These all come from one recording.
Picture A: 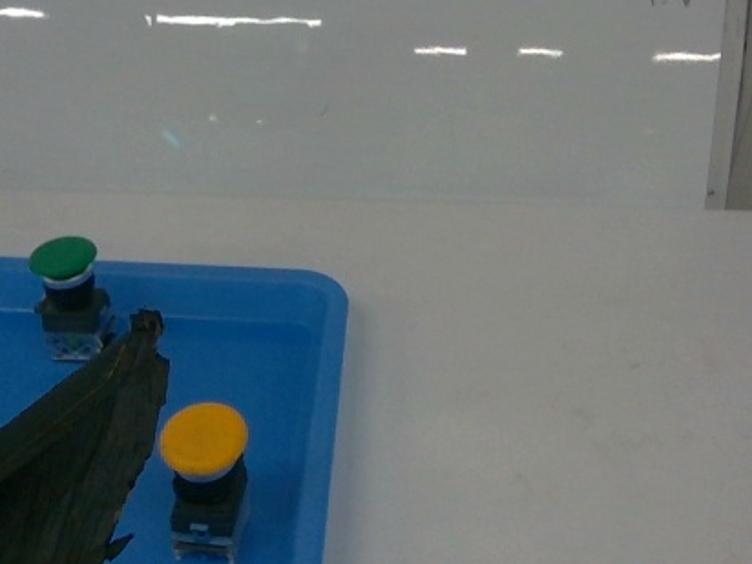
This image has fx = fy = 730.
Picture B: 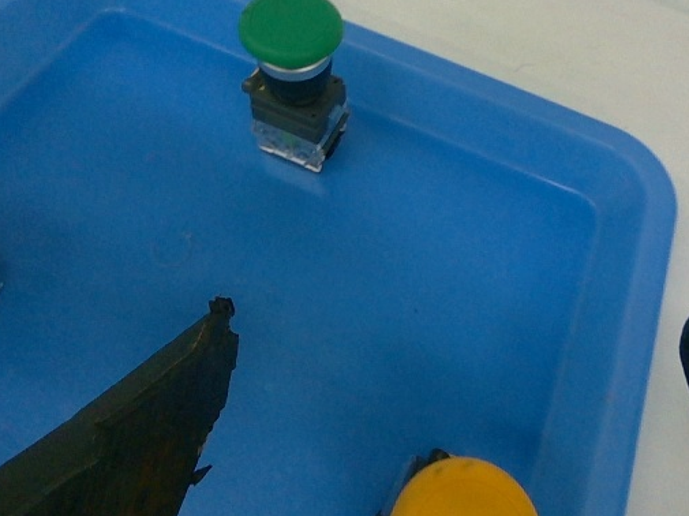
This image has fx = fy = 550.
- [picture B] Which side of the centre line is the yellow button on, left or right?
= right
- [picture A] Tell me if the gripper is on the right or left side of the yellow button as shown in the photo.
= right
